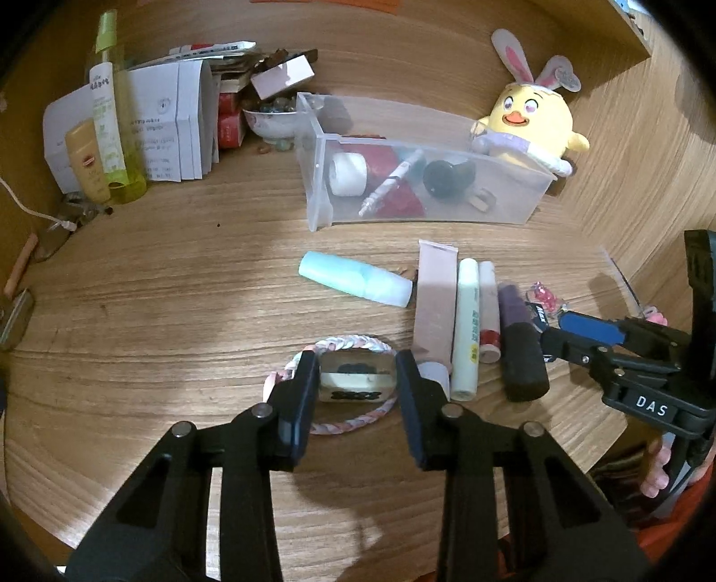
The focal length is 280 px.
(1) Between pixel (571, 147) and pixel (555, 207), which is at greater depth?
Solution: Pixel (555, 207).
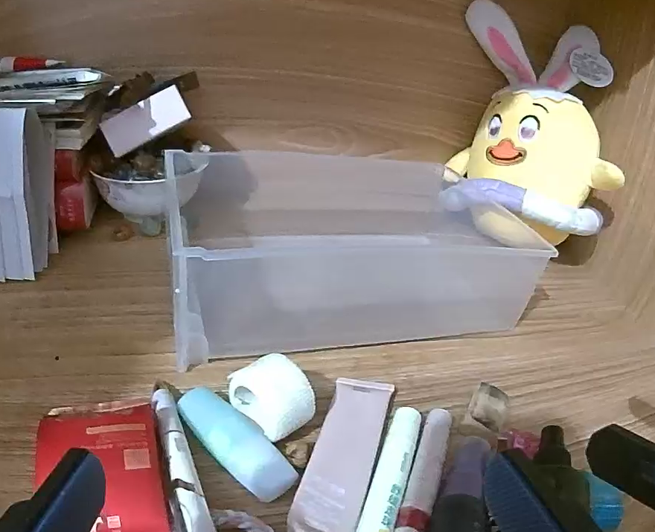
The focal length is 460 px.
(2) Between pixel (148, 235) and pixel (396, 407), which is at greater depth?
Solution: Pixel (148, 235).
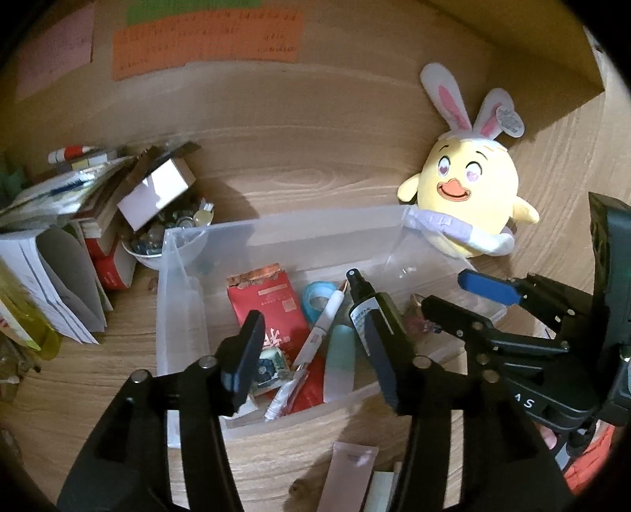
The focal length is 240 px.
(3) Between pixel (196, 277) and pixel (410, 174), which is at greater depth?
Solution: Pixel (410, 174).
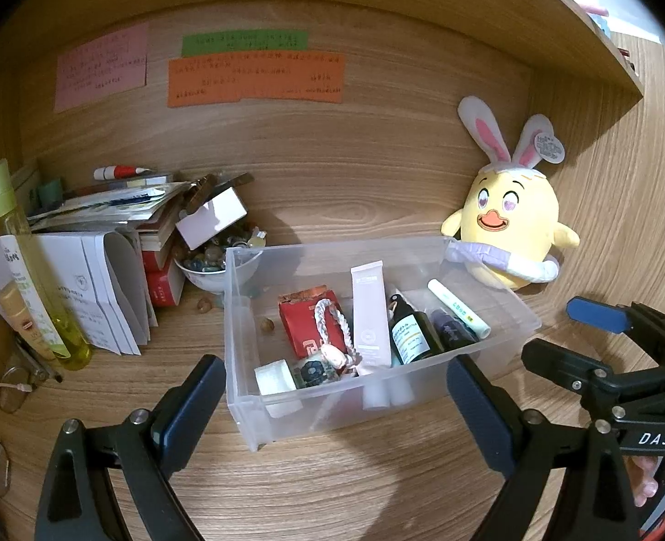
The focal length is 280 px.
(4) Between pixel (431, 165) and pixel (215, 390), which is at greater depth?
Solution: Pixel (431, 165).
